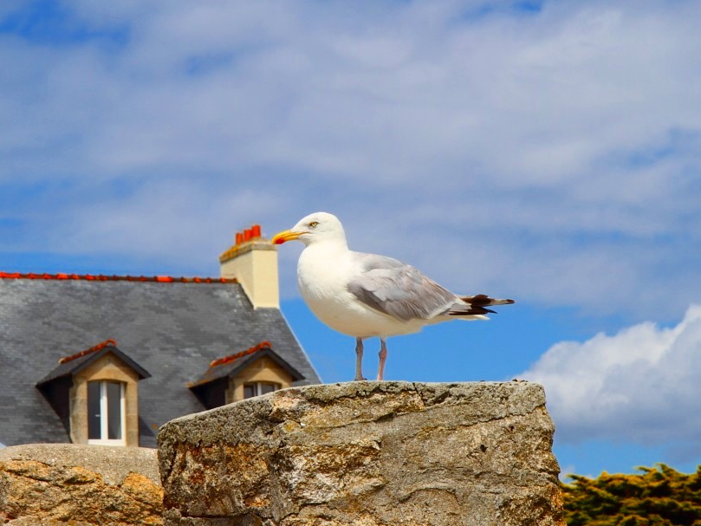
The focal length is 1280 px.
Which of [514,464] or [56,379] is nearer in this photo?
[514,464]

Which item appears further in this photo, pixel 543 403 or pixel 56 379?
pixel 56 379

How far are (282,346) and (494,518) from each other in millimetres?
23514

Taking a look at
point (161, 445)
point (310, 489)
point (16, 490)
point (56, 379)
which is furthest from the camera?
point (56, 379)

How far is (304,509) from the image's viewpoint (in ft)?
18.1

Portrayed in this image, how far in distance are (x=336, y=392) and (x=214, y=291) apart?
82.7 feet

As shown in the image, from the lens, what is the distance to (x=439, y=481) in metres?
5.69

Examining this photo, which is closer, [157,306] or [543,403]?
[543,403]

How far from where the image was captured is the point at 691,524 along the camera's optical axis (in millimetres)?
16747

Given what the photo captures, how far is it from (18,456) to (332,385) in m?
3.10

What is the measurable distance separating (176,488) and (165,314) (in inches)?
919

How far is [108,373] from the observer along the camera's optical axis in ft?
83.4

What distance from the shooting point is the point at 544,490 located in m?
5.94

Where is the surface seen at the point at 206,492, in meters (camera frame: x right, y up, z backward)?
(-0.68, -1.09, -6.10)

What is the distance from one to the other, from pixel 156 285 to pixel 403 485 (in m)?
25.4

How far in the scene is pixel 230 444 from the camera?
19.3 ft

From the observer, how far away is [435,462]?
18.7 feet

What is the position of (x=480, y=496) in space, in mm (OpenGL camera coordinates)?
(582, -1044, -5754)

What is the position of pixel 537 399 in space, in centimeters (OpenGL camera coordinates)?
(87, -64, -599)

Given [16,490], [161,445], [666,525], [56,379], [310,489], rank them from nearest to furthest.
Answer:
1. [310,489]
2. [161,445]
3. [16,490]
4. [666,525]
5. [56,379]

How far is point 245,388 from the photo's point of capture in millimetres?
26723

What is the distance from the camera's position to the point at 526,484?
19.3 feet

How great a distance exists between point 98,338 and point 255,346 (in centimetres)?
343
